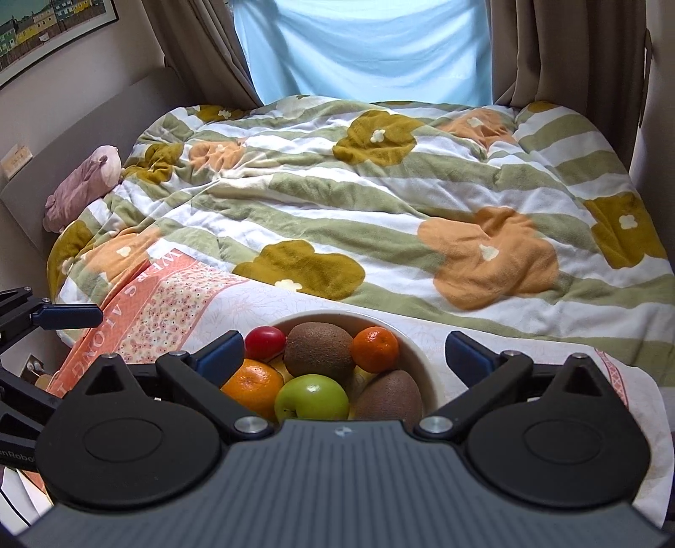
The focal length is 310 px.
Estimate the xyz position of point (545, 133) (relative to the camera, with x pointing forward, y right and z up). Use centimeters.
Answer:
(72.7, 59.9, 37.5)

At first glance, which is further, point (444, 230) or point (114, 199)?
point (114, 199)

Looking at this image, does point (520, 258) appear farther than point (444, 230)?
No

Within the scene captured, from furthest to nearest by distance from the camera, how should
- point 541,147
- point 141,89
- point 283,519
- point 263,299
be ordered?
point 141,89, point 541,147, point 263,299, point 283,519

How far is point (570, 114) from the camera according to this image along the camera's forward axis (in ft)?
2.17

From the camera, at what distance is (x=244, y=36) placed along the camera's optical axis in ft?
4.07

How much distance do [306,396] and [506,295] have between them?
0.43 meters

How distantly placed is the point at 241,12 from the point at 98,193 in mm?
1095

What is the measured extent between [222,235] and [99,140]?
885mm

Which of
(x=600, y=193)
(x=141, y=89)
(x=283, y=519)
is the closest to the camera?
(x=283, y=519)

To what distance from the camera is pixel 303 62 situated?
1287 millimetres

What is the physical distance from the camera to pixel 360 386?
0.24 metres

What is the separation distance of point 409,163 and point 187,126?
3.325ft

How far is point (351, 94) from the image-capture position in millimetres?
1323

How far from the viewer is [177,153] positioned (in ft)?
3.32

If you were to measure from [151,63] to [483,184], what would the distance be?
5.586 feet

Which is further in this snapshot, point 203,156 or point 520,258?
point 203,156

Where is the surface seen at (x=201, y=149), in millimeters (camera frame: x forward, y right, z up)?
(1029, -518, 414)

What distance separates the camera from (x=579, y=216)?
520mm

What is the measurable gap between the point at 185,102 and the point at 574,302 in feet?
5.85

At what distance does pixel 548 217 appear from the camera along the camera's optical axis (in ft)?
1.76

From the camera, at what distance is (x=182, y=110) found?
1.20m

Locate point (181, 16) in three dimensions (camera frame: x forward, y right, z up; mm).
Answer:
(1012, -769, 1177)
